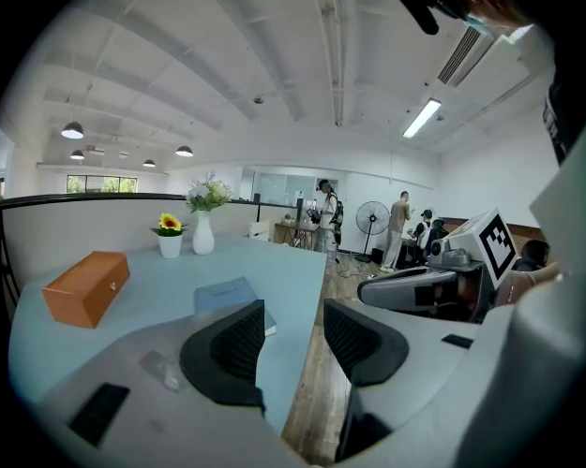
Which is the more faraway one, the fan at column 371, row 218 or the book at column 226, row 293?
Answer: fan
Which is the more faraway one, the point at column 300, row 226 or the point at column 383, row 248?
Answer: point at column 383, row 248
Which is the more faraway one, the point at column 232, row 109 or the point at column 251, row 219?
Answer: point at column 232, row 109
